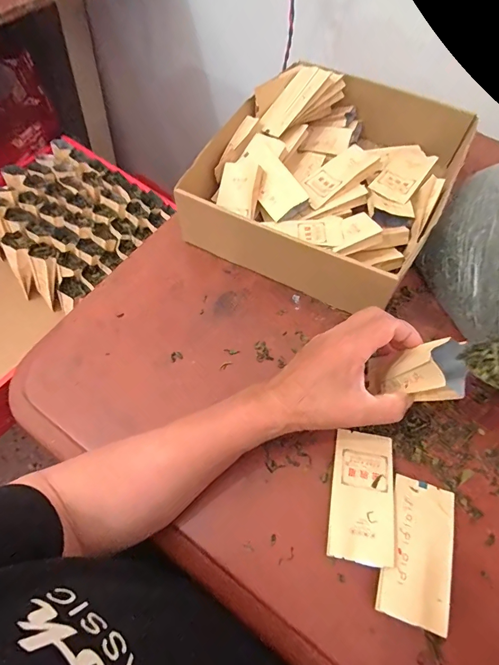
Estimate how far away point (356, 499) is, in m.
0.335
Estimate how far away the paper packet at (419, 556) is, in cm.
32.3
